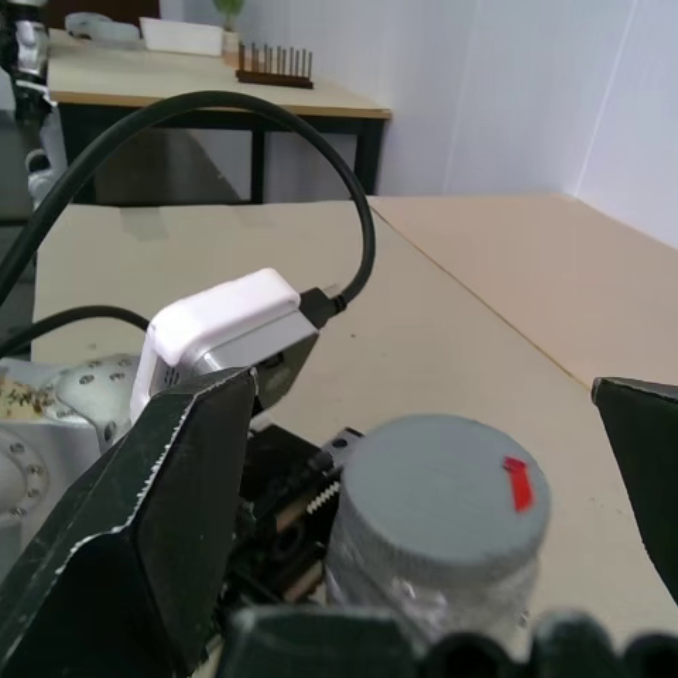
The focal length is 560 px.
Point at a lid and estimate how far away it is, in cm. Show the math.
Pixel: (439, 497)
Edges: (341, 487), (548, 515)
Span in the image = sqrt((548 - 341)^2 + (515 - 487)^2) = 209 px
Actual span ≈ 4.7 cm
Depth = focal length * actual span / span in the image = 560 * 4.7 / 209 = 12.6 cm
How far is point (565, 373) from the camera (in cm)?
47.0
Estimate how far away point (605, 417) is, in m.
0.101
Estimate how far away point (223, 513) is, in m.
0.083
